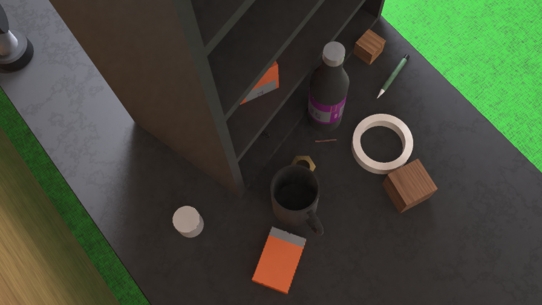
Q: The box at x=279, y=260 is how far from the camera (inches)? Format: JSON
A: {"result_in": 33.9}
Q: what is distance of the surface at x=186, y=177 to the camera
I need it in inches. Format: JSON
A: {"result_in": 37.0}
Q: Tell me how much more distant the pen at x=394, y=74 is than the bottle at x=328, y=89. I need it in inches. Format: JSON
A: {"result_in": 6.6}
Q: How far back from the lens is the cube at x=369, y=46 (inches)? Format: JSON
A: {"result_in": 38.1}
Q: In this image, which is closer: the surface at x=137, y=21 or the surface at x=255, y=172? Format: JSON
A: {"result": "surface at x=137, y=21"}
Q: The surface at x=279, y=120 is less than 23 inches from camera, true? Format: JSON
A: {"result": false}
